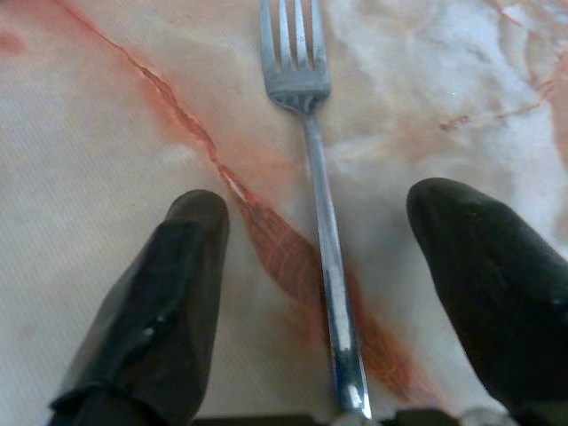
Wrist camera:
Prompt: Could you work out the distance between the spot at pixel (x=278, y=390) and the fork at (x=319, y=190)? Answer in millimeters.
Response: around 57 millimetres

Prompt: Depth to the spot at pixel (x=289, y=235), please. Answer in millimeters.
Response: around 106 millimetres

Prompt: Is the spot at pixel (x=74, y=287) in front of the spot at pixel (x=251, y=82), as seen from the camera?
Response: yes

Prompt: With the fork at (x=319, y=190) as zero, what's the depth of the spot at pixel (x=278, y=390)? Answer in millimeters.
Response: around -22 millimetres

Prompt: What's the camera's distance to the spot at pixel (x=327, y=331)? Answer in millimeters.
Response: around 94 millimetres

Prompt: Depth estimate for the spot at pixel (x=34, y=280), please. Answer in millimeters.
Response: around 97 millimetres

